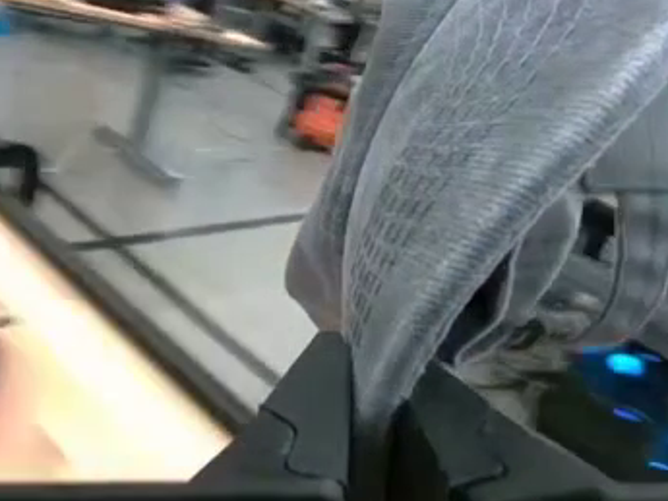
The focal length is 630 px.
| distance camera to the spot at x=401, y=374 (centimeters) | 8.2 |
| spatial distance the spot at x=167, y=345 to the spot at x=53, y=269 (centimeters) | 15.1 |
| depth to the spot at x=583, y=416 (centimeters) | 236.4 |
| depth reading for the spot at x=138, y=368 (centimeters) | 49.9 |
